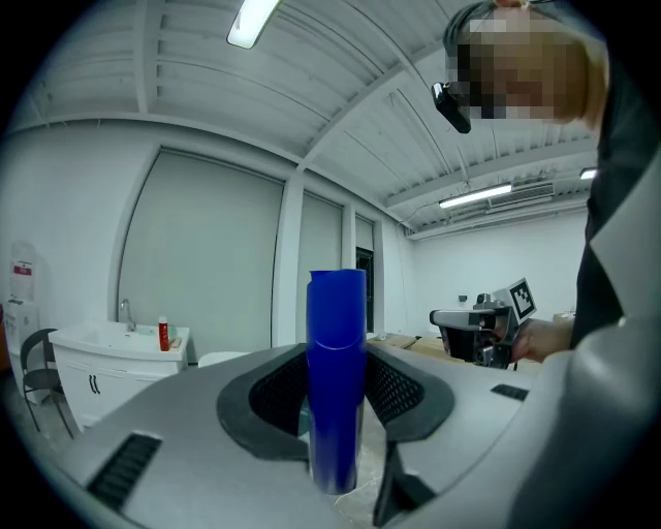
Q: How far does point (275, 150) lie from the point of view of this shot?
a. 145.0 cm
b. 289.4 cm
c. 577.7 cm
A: a
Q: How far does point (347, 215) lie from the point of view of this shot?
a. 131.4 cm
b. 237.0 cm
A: b
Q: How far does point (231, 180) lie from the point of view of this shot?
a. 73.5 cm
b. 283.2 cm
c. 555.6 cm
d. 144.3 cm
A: d
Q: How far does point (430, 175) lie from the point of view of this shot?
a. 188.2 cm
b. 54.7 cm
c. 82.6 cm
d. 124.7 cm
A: a
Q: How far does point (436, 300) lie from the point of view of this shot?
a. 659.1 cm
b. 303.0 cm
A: b
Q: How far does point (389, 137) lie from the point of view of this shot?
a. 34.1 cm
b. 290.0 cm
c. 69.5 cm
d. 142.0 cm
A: d
